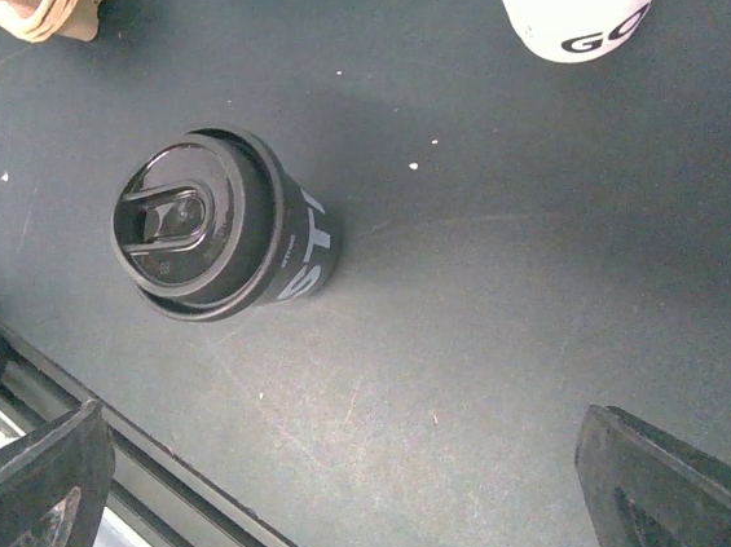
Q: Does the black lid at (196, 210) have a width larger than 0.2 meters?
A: no
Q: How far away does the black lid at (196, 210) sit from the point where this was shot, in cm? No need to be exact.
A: 21 centimeters
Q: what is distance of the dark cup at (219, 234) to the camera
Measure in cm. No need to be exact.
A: 20 centimeters
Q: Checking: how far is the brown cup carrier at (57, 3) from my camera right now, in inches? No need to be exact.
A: 14 inches
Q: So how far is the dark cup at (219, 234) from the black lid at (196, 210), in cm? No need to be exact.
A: 2 centimeters
